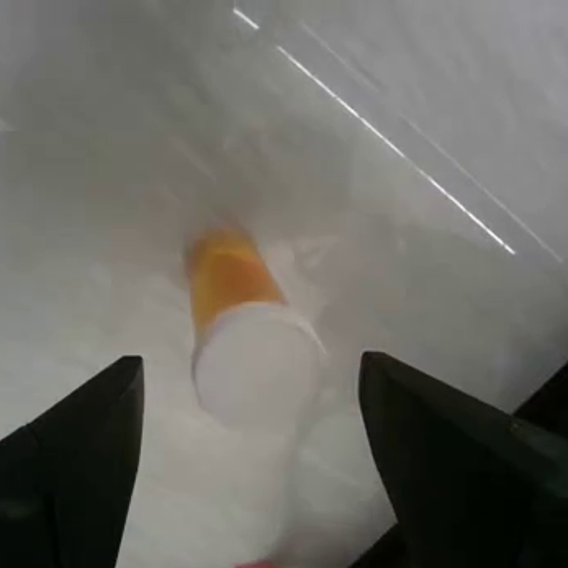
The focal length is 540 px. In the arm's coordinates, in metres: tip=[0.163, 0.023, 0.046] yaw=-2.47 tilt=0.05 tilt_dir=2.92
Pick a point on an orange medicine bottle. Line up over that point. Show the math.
Orange medicine bottle: pixel (241, 320)
Where the gripper would land: (263, 385)
Gap right in the image ≈ -0.006 m
Gap up in the image ≈ 0.021 m
Image right, in the arm's axes = (cos(yaw), sin(yaw)) = (cos(-2.47), sin(-2.47)) = (-0.783, -0.622)
Image up, in the arm's axes = (-sin(yaw), cos(yaw)) = (0.622, -0.783)
Move = gap right × image right + gap up × image up = -0.006 × (-0.783, -0.622) + 0.021 × (0.622, -0.783) = (0.018, -0.013) m
New position = tip + move = (0.163, 0.023) + (0.018, -0.013) = (0.181, 0.010) m
Length of the move = √(0.018² + (-0.013)²) = 0.022 m
Lined up already (within 0.02 m)? 0.022 ≥ 0.02, so no
